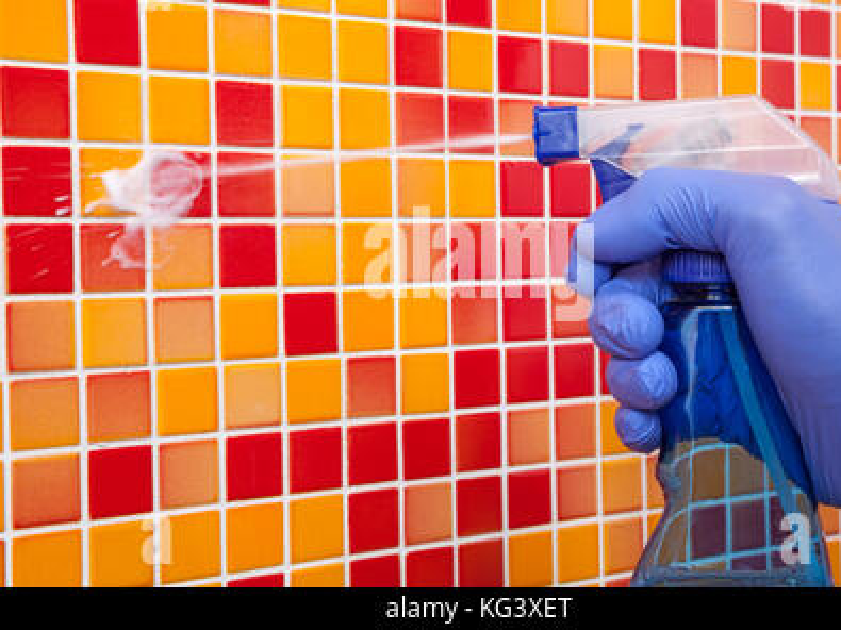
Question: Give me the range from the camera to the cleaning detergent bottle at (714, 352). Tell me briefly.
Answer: About 0.456 m.

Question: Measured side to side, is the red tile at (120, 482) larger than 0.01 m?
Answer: Yes.

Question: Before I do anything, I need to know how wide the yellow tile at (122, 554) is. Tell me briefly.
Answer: About 0.027 m, judging by the image.

